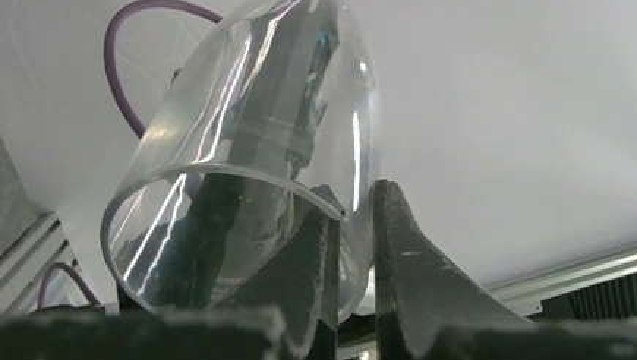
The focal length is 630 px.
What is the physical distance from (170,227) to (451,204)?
75.6 cm

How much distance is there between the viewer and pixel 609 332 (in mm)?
33

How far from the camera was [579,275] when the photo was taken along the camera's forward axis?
88.6 centimetres

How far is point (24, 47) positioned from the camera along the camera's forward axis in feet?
2.55

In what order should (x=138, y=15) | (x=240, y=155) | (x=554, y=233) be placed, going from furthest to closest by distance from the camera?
(x=554, y=233), (x=138, y=15), (x=240, y=155)

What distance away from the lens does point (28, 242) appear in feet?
2.54

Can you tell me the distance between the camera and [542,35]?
791mm

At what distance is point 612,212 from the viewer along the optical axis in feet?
2.88

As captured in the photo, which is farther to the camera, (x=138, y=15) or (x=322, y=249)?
(x=138, y=15)

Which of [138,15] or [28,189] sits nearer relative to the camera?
[138,15]

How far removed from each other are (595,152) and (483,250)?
0.21 m

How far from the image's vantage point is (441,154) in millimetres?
842

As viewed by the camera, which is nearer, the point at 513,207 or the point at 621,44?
the point at 621,44

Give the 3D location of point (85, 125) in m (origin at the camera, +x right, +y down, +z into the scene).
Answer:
(-0.289, -0.070, 0.813)

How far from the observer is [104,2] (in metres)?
0.76

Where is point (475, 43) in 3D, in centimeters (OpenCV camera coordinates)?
(20.3, -17.7, 79.2)

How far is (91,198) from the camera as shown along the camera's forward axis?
0.84m

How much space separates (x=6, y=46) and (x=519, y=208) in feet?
2.27

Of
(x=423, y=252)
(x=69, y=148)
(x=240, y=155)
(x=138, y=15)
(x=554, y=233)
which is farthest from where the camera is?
(x=554, y=233)

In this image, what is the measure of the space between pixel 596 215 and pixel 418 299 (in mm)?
885

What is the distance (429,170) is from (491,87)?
0.14 m

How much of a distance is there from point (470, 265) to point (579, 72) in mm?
308

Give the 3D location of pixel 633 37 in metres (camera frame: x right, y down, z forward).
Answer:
(0.419, -0.189, 0.794)
